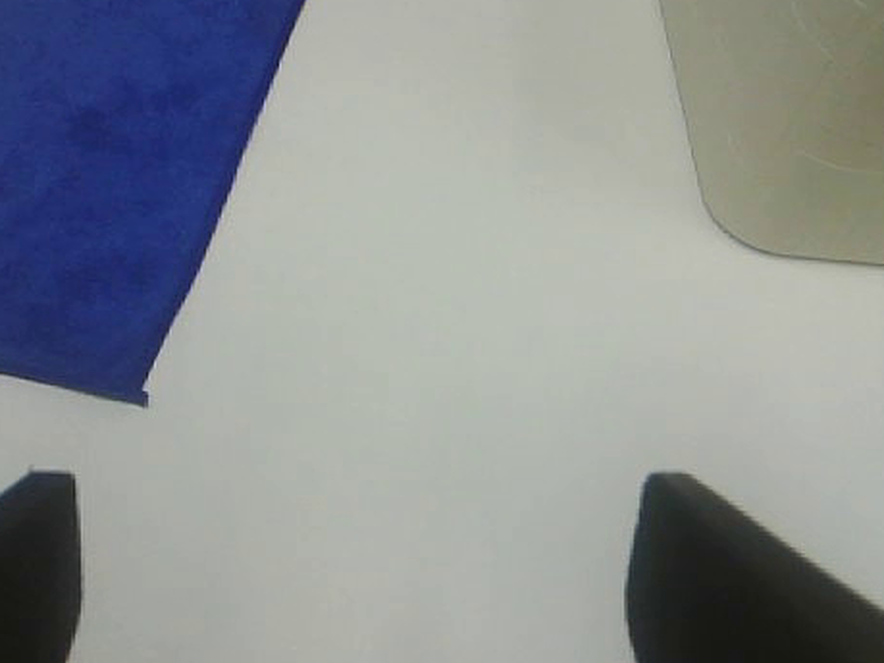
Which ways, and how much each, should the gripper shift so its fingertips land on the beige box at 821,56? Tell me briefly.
Looks like 15.7 centimetres right, 3.0 centimetres up and 22.3 centimetres forward.

